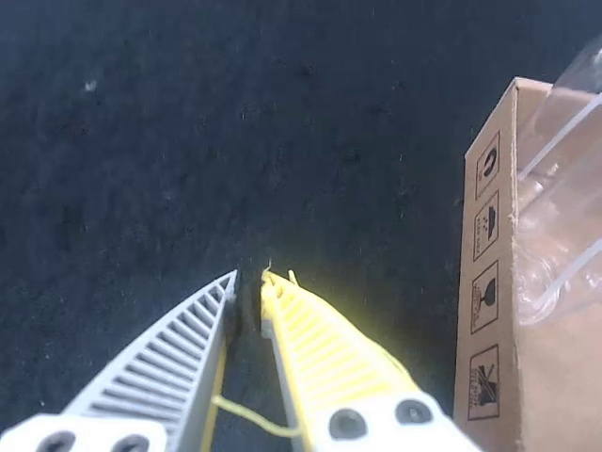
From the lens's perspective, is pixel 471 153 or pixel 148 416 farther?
pixel 471 153

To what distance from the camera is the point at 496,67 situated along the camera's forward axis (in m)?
0.258

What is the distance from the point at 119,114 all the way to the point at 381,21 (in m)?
0.171

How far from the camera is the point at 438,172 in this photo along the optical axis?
0.219m

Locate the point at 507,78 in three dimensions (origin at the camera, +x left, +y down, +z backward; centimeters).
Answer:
(-12.8, -8.4, -25.4)

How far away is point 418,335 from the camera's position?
18.0 cm

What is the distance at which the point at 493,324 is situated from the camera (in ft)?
0.487

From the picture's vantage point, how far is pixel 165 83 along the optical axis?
9.38 inches

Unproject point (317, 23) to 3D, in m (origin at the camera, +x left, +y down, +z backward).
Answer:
(-0.017, -0.124, -0.270)

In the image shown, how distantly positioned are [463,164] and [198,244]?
140 millimetres

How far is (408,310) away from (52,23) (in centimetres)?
26.2

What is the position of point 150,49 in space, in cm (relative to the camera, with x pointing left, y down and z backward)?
(8.1, -10.0, -25.1)

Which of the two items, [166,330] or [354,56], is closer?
[166,330]

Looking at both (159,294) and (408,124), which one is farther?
(408,124)

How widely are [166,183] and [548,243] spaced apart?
184mm

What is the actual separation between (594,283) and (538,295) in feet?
0.096

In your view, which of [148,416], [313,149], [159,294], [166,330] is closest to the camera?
[148,416]

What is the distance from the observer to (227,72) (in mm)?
245

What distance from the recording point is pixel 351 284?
0.618 feet

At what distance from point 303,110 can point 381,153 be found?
4.8 centimetres

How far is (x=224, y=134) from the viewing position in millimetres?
222

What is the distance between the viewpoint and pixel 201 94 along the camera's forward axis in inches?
9.25

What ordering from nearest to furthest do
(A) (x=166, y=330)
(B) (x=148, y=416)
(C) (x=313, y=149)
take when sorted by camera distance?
(B) (x=148, y=416), (A) (x=166, y=330), (C) (x=313, y=149)
